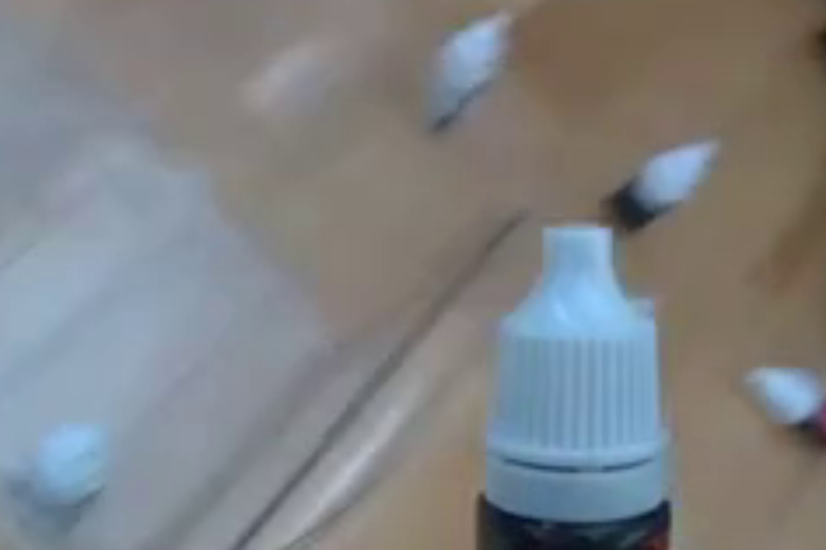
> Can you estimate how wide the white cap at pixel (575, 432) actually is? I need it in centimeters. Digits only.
1.5
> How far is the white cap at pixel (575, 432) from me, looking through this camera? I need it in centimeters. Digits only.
10.3
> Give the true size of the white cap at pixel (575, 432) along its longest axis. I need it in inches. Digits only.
1.1
